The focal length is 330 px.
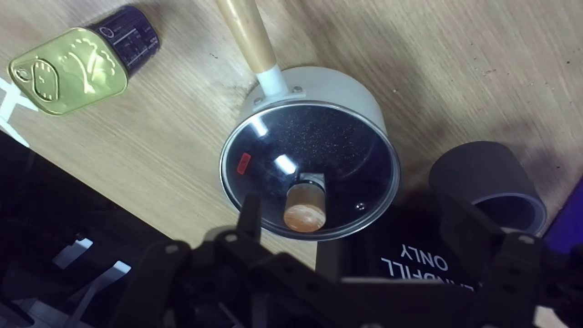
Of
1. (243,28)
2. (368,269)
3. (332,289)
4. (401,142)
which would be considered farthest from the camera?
(401,142)

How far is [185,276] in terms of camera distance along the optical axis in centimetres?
10.2

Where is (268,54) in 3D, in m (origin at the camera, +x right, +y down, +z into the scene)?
(-0.018, -0.084, 0.253)

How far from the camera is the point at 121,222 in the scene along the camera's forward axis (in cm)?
152.9

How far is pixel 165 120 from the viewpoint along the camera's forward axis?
38.8 centimetres

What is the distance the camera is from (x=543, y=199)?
410 millimetres

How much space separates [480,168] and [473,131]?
0.044 metres

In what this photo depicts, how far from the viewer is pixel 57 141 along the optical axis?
421mm

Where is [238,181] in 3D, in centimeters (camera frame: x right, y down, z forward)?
(-5.1, 1.5, 32.1)

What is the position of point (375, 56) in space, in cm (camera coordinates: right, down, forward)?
(8.1, -10.4, 32.0)

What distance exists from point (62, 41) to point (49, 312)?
185.4 cm

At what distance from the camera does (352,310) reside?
0.074 metres

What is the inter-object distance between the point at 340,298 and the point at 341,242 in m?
0.299

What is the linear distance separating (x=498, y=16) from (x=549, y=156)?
18.1 centimetres

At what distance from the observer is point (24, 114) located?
39.8cm

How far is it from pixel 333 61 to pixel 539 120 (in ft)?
0.735

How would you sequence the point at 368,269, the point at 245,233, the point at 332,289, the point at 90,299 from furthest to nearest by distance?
1. the point at 90,299
2. the point at 368,269
3. the point at 245,233
4. the point at 332,289

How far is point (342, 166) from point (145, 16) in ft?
0.761

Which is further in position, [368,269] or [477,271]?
[368,269]

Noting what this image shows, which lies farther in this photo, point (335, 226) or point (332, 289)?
point (335, 226)

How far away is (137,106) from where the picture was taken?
37.9 cm

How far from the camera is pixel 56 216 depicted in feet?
4.920

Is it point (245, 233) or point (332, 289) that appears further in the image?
point (245, 233)
